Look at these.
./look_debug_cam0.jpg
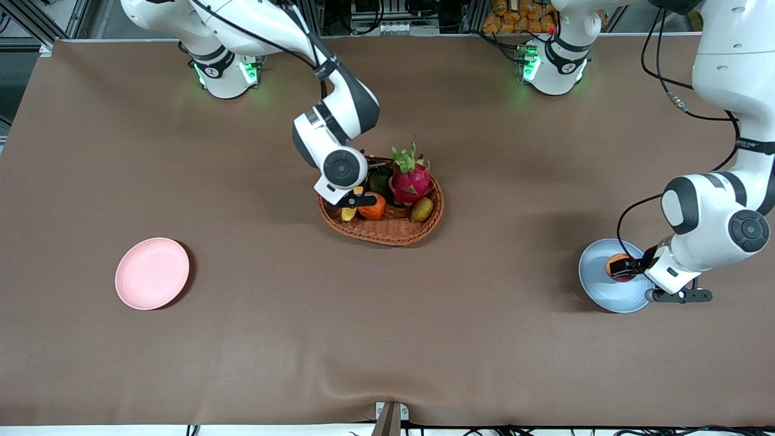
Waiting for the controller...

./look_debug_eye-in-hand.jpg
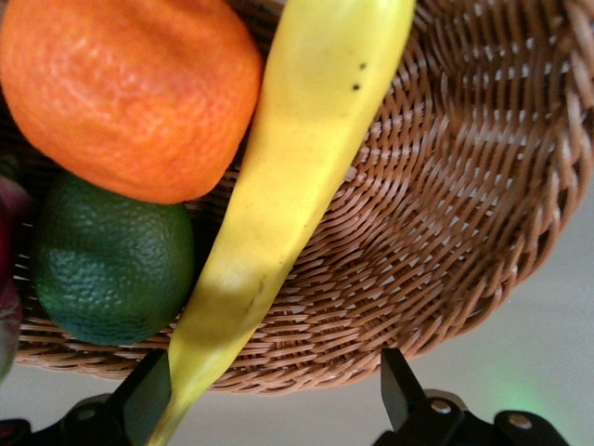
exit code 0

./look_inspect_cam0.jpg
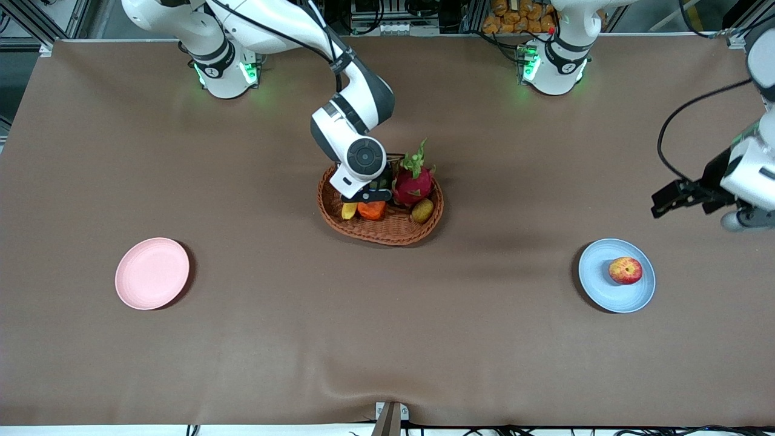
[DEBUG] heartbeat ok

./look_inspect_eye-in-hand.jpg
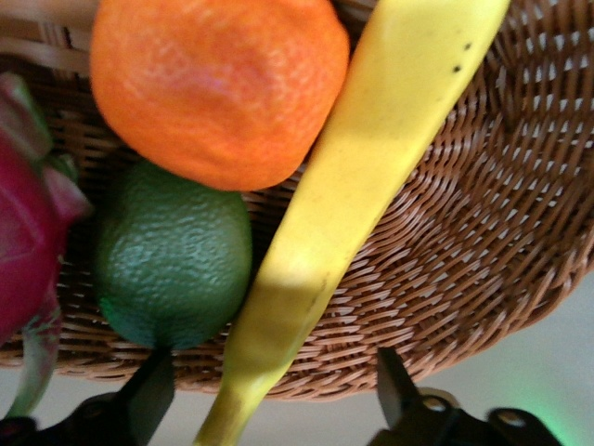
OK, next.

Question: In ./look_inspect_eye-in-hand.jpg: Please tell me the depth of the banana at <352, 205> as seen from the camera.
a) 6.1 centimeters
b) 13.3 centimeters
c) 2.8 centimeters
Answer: b

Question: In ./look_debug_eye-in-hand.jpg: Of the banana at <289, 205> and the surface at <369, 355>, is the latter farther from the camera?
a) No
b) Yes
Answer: b

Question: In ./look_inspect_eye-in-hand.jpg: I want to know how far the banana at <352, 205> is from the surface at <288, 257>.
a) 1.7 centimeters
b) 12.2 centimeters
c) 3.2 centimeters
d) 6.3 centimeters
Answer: c

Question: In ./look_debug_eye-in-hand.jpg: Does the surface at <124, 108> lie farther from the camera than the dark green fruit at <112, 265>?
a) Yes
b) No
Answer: b

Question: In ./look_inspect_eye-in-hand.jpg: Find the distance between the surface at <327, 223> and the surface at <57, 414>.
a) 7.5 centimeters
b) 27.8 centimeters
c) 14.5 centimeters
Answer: b

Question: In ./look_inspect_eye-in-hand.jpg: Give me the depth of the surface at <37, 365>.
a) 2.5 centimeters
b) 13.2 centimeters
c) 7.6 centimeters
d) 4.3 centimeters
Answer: b

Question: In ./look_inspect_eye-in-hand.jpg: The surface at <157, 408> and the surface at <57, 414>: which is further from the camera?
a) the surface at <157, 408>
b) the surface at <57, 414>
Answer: b

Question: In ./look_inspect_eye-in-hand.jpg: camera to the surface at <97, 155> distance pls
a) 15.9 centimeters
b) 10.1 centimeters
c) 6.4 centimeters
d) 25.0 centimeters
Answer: a

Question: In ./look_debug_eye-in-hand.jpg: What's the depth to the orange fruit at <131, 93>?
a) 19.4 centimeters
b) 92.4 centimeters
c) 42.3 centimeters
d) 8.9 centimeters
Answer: d

